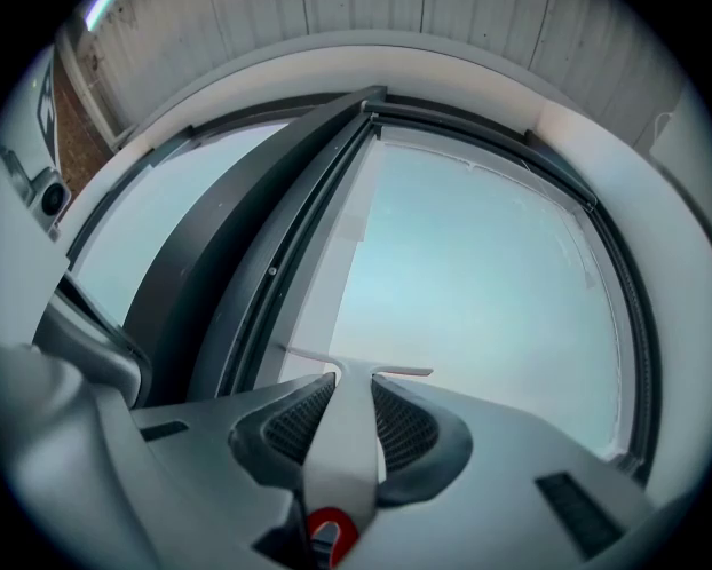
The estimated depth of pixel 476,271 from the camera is 23.4 centimetres.
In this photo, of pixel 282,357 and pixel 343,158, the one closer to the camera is pixel 282,357.
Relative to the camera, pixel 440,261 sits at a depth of 24.2 centimetres.
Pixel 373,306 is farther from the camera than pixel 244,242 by 6.4 centimetres.
